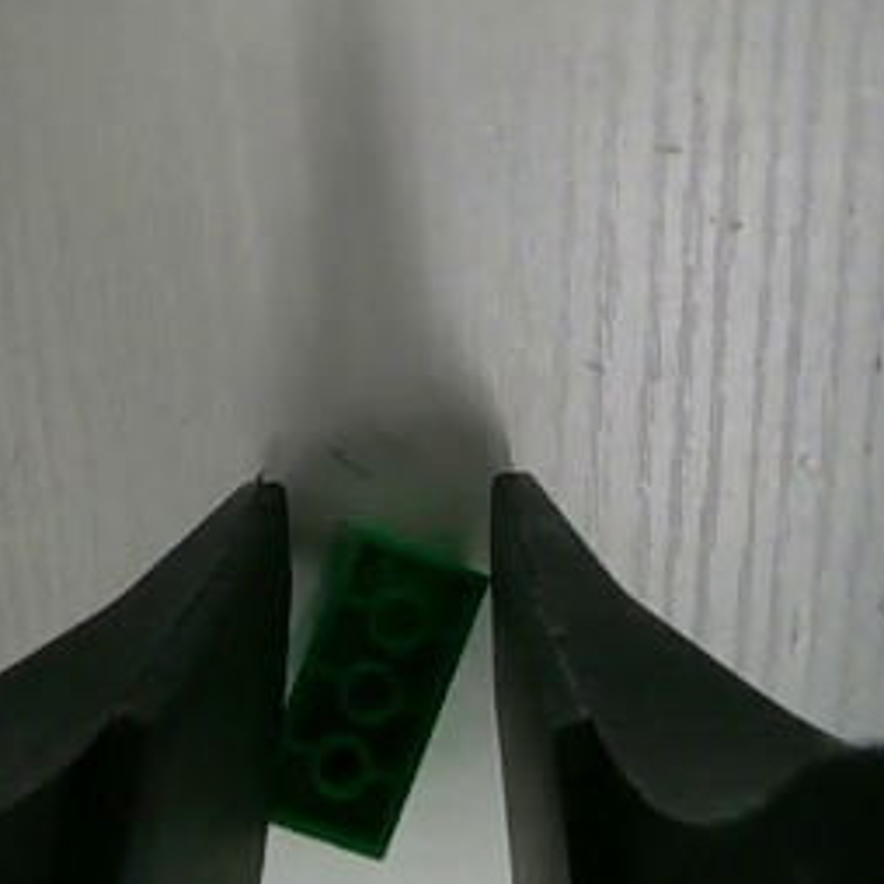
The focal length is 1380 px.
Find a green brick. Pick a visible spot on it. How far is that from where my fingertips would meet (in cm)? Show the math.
Where the fingertips would meet: pixel (390, 508), depth: about 14.9 cm
Green brick: pixel (398, 614), depth: about 15.1 cm
Forward = object depth - fingertip depth = 15.1 - 14.9 = 0.2 cm
Right of the fingertips: about 0.1 cm
Down from the fingertips: about 1.2 cm
Total distance = sqrt(forward^2 + right^2 + down^2) = sqrt(0.2^2 + 0.1^2 + 1.2^2) = 1.2 cm
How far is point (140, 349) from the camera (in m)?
0.15
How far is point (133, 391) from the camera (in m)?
0.15
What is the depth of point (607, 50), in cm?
14.1
